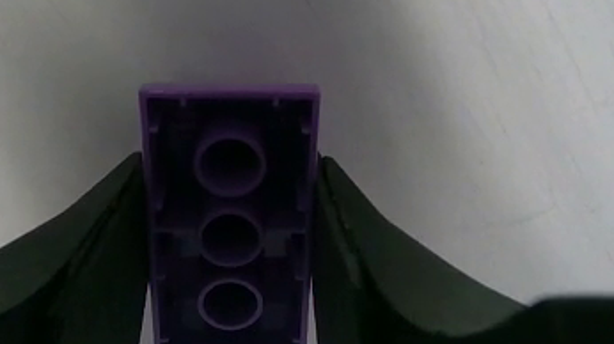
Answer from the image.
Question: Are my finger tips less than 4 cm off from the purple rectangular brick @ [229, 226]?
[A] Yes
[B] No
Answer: A

